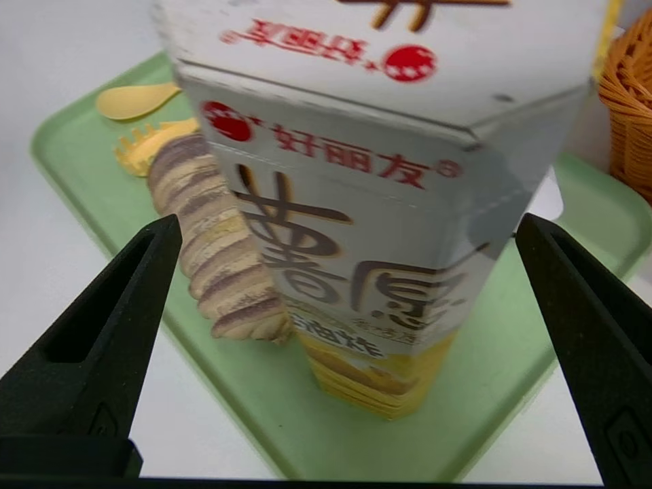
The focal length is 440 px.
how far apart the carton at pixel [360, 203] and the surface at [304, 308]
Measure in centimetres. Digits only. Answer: 6.6
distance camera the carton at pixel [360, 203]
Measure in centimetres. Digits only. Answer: 7.2
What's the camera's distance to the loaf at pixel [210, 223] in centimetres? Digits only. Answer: 25.0
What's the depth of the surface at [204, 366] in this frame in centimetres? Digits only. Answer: 24.9
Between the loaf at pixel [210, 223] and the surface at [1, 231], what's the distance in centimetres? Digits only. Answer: 17.4
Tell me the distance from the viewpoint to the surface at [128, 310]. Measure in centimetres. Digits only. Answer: 9.0
